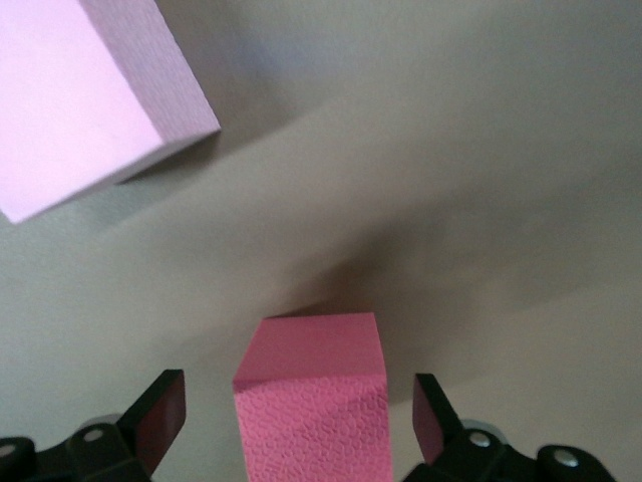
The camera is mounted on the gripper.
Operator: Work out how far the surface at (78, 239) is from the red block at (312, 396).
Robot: Approximately 0.139 meters.
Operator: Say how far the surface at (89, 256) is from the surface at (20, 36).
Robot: Approximately 0.114 meters.
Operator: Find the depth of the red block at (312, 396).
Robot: Approximately 0.137 meters.
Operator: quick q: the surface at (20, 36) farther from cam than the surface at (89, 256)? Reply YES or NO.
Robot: NO.
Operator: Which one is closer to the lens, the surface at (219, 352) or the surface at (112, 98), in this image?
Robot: The surface at (112, 98).
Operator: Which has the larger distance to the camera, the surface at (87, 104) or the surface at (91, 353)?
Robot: The surface at (91, 353).
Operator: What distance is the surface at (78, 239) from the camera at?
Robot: Approximately 0.189 meters.
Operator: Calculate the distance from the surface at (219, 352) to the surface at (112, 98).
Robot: Approximately 0.143 meters.
